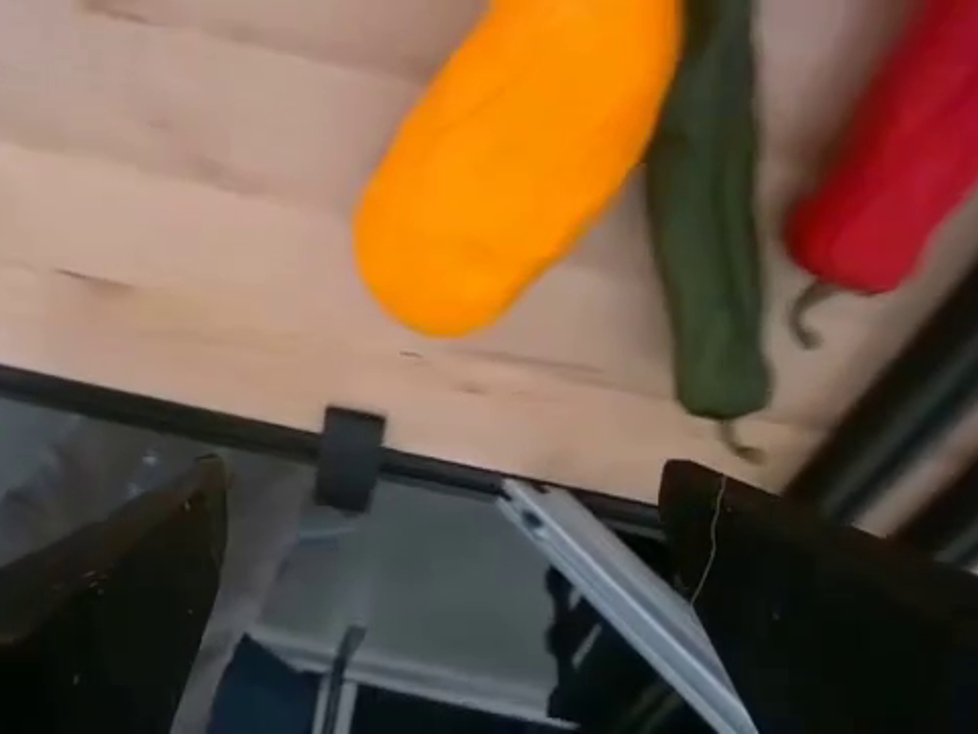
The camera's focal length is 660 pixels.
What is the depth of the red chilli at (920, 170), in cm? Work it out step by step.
Actual size ≈ 3.0 cm
Endpoints: (850, 128), (962, 195)
Size in the image = √((962 - 850)² + (195 - 128)²) = 131 px
Distance = focal length · actual size / size in the image = 660 · 3.0 / 131 = 15.1 cm
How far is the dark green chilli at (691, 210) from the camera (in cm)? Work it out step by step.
Actual size ≈ 2.7 cm
Endpoints: (649, 213), (754, 208)
Size in the image = √((754 - 649)² + (213 - 208)²) = 105 px
Distance = focal length · actual size / size in the image = 660 · 2.7 / 105 = 17.0 cm
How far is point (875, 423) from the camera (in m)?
0.23
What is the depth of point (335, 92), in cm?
19.0
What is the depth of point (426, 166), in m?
0.15
